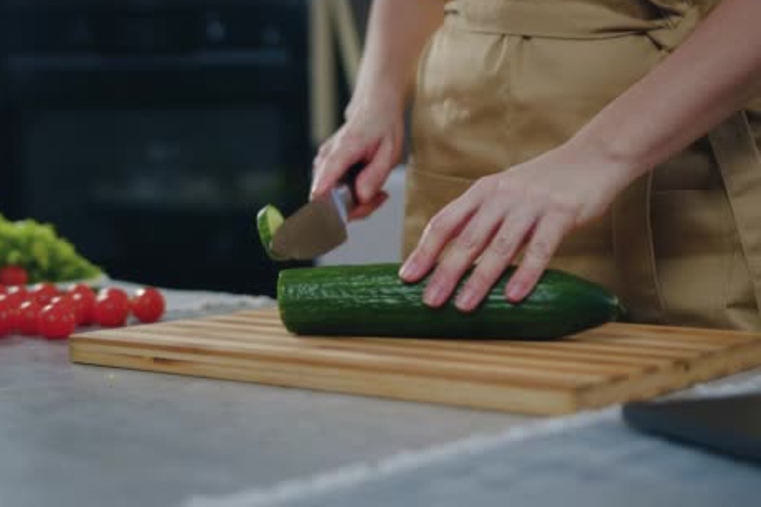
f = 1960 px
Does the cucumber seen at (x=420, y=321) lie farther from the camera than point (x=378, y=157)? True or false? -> false
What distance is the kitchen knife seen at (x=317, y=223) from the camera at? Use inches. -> Its depth is about 57.7 in.
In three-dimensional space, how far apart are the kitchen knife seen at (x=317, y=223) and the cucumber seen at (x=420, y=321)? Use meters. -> The distance is about 0.178 m.
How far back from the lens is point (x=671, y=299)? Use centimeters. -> The camera is 152.0 cm from point (x=671, y=299).
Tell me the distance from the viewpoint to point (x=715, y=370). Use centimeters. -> The camera is 126.6 cm from point (x=715, y=370).
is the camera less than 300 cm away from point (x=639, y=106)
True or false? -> true
